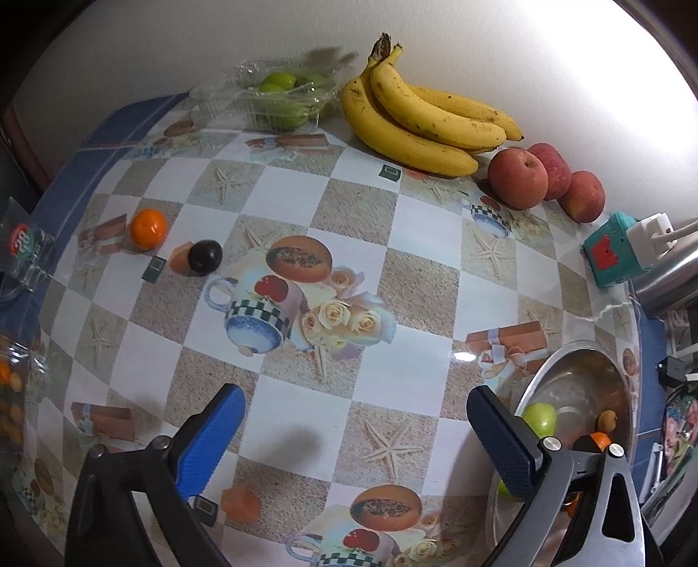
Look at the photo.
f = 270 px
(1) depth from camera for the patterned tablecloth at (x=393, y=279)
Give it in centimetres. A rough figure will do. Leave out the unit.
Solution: 21
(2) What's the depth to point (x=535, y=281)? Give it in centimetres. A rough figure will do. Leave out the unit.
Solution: 22
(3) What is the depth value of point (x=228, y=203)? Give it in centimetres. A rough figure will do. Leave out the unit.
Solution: 21
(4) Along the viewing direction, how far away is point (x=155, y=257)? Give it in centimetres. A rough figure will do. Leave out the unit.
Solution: 19
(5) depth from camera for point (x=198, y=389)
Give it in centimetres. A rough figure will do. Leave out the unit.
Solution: 16
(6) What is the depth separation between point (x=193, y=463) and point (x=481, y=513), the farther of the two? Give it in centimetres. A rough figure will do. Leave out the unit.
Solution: 9
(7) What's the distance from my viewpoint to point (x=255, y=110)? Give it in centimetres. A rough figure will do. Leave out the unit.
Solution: 22
